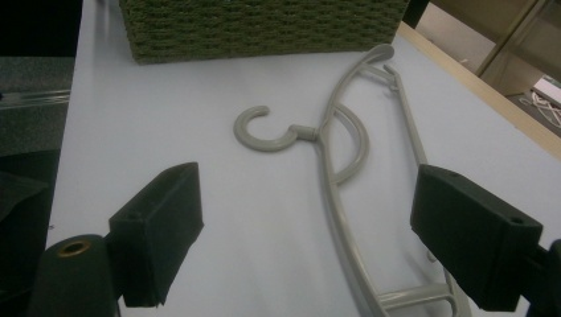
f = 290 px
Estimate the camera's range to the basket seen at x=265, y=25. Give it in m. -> 0.358 m
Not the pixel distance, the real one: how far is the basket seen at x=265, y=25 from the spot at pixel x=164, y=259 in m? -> 0.345 m
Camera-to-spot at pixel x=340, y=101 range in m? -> 0.348 m
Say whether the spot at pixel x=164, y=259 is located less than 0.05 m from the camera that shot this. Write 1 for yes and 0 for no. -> 0
